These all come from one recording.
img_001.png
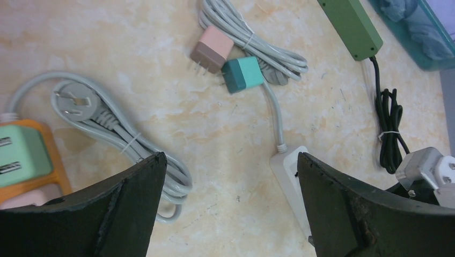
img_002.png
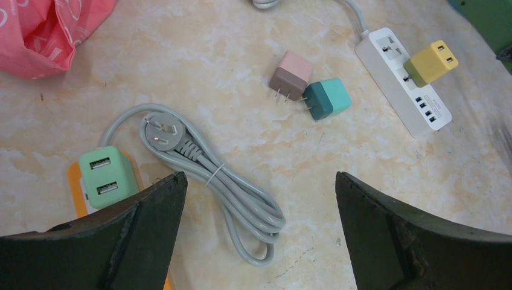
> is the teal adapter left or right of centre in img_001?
left
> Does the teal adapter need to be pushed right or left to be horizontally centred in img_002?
right
